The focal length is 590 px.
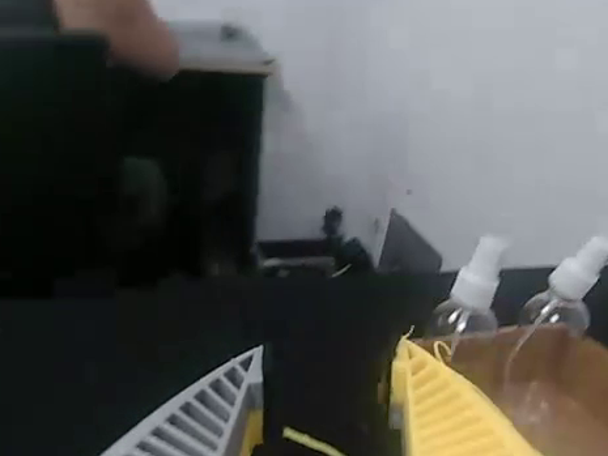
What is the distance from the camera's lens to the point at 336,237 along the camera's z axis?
6.205ft

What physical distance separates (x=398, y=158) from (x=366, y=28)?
29.6cm

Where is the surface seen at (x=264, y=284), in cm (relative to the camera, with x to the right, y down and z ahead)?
(-3.6, 5.1, 54.3)

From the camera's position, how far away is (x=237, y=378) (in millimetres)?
118

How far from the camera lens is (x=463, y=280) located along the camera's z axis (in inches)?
14.08

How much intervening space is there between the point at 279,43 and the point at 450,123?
0.554 meters

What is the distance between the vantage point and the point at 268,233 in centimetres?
205.8

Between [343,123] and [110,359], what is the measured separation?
1143 mm

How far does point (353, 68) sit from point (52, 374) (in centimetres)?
113.4

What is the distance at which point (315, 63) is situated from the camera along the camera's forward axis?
1482 mm

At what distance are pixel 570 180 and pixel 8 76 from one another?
2.509ft

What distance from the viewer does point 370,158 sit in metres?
1.428

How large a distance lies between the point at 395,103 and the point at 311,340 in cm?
90.5

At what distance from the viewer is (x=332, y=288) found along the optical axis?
0.551 metres

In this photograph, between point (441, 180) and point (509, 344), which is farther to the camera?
point (441, 180)

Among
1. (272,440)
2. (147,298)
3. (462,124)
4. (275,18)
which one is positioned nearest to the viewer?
(272,440)

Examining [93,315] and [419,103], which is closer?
[93,315]

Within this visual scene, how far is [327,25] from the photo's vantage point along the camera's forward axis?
1435 mm

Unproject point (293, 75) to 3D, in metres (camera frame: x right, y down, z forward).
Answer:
(-0.026, -0.385, 1.516)

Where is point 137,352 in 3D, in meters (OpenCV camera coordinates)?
(-0.121, 0.091, 0.437)

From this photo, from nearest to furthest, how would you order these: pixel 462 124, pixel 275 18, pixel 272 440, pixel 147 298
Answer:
pixel 272 440 < pixel 147 298 < pixel 462 124 < pixel 275 18

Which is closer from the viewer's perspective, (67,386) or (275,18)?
(67,386)

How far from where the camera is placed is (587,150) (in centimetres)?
85.5
